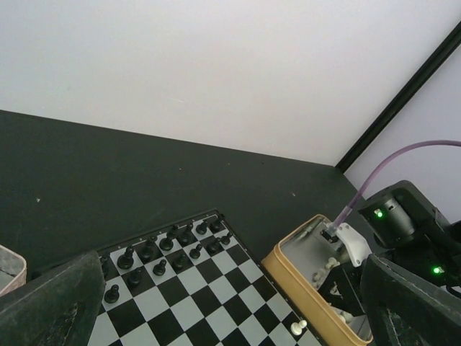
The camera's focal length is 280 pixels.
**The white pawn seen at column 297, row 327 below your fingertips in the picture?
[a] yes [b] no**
a

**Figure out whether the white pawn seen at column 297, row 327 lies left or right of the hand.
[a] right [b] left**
a

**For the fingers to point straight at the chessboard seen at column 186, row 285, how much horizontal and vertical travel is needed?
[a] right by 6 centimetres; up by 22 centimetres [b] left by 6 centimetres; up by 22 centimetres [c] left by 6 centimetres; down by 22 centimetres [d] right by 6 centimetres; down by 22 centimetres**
c

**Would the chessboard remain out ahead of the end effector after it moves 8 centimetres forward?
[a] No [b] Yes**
b

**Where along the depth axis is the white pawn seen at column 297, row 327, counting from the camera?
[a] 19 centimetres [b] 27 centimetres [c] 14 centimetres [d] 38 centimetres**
d

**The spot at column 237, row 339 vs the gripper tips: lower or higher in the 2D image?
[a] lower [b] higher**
a

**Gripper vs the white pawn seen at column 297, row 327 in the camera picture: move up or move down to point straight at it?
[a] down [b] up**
a

